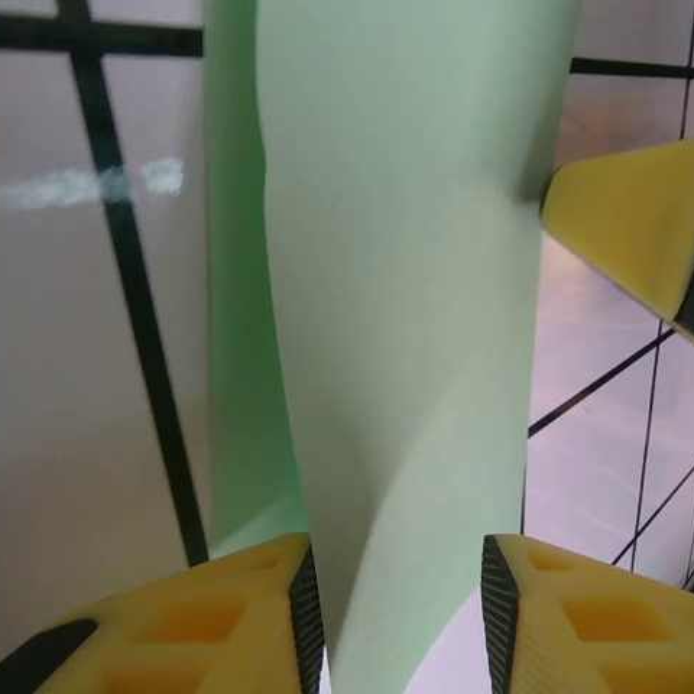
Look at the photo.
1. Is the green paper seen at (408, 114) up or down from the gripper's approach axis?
up
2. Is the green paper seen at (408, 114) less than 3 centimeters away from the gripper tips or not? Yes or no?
no
